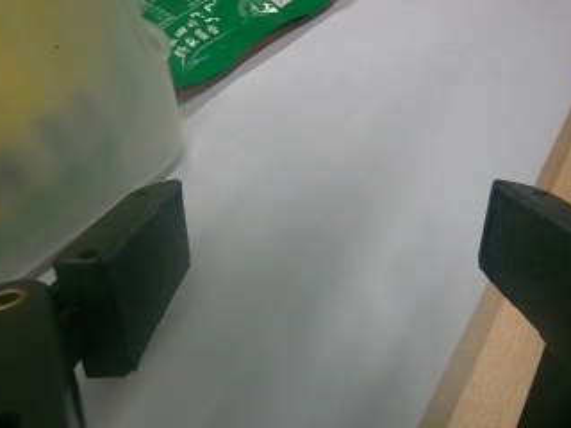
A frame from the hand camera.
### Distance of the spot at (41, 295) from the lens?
2.8 inches.

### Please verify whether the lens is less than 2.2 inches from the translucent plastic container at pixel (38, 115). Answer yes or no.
No.

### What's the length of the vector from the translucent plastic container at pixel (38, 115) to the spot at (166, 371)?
3.4 inches.

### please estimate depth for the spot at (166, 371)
5.0 inches.

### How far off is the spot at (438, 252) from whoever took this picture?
5.8 inches.

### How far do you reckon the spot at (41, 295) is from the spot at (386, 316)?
4.0 inches.

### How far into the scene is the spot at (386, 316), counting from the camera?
5.2 inches.

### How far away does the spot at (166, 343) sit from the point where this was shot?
5.2 inches.

